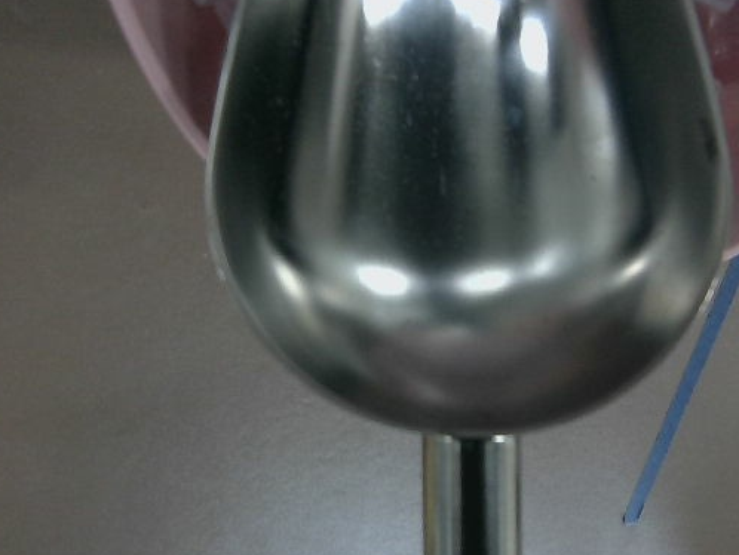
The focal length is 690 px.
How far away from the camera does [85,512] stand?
1.039ft

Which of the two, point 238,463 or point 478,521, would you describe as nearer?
point 478,521

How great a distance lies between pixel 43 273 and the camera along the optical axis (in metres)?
0.25

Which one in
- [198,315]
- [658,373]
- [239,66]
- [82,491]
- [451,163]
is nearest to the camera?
[451,163]

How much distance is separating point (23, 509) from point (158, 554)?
6.6cm

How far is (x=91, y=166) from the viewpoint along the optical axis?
236mm

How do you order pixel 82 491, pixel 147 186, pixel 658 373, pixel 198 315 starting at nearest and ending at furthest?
pixel 147 186, pixel 198 315, pixel 82 491, pixel 658 373

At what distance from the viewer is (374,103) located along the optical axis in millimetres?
106

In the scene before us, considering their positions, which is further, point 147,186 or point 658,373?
point 658,373

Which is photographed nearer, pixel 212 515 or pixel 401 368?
pixel 401 368

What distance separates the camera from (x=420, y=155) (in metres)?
0.10

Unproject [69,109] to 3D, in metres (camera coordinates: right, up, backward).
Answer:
(-0.095, 0.054, -0.225)

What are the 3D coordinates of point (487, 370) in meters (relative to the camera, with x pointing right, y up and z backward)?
(0.019, -0.015, -0.110)

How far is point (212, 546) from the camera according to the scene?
34.3cm

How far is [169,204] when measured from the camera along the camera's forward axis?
0.810 ft

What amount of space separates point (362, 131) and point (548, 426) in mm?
60

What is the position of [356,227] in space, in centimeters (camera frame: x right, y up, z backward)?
(-0.2, 0.8, -10.8)

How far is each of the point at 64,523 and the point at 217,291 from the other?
0.465 ft

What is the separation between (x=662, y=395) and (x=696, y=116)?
0.26 meters

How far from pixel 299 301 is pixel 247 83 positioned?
0.135 ft

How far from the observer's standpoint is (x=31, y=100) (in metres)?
0.22

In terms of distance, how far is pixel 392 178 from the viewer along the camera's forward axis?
10.6 cm

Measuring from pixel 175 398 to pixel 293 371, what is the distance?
0.612 feet
